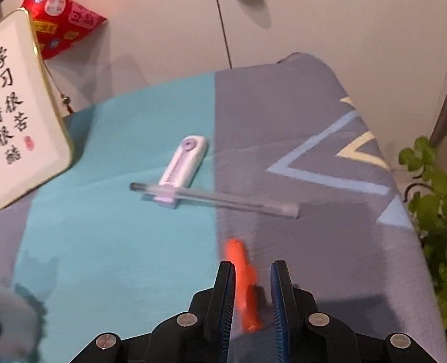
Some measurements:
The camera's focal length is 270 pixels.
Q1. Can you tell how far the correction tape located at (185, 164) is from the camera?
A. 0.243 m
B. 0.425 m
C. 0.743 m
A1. A

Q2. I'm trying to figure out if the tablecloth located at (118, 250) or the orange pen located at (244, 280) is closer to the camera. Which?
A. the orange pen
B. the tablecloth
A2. A

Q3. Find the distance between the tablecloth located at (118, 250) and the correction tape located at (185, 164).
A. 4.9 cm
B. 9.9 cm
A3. B

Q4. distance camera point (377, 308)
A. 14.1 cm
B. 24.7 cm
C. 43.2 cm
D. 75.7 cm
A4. A

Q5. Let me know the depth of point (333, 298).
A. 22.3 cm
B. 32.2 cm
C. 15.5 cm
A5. C

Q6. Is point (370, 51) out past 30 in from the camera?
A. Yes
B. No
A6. B

